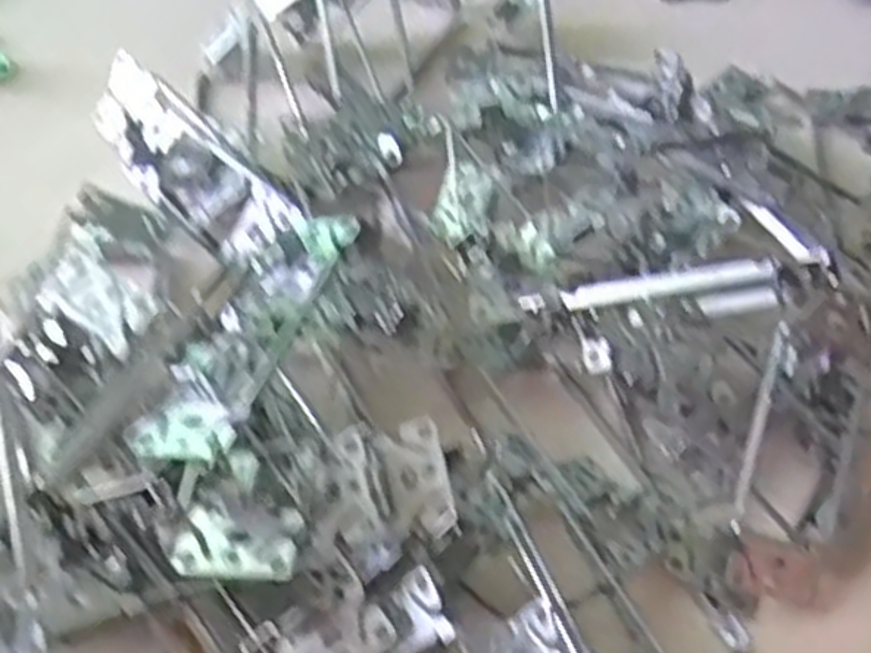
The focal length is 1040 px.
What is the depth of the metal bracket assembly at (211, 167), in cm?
39.7
